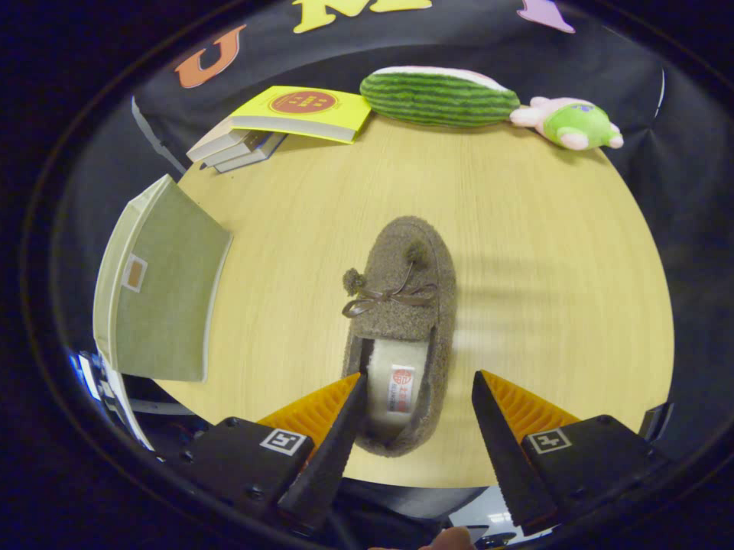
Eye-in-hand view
Quick one: depth of the point at <282, 424>? Answer in a sentence.
The depth is 0.09 meters.

Which of the point at <310, 194> and the point at <494, 431> is at the greater distance from the camera? Answer in a sentence.
The point at <310, 194> is the more distant one.

What depth does the camera see the point at <277, 228> at? Tell me briefly.
Looks like 0.36 meters.

Quick sanity check: the point at <405, 141> more than 1 meter out from the camera? Write 1 for yes and 0 for no.
0

How far away does the point at <285, 317> sit from the point where this was shot? Tell me briefly.
Maybe 0.29 meters.

I'd like to know the distance between the point at <405, 141> and the point at <310, 194>. Tell me briefly.
approx 0.20 meters

